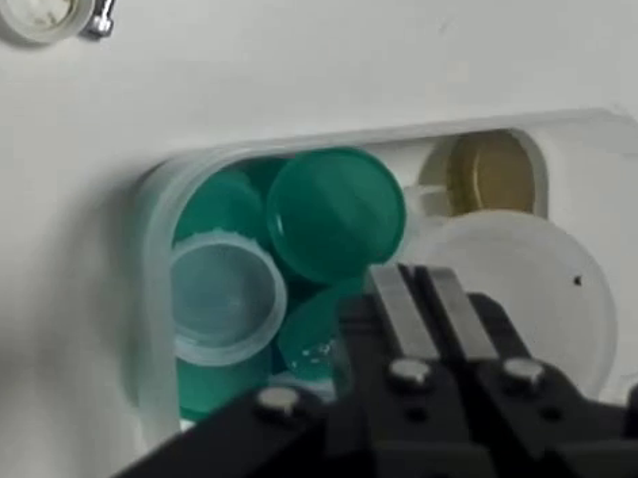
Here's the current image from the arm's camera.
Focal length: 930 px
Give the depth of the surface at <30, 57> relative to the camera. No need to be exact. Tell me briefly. About 26cm.
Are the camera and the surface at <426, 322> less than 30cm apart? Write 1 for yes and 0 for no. 1
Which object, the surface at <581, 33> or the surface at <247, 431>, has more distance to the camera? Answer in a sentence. I'd go with the surface at <581, 33>.
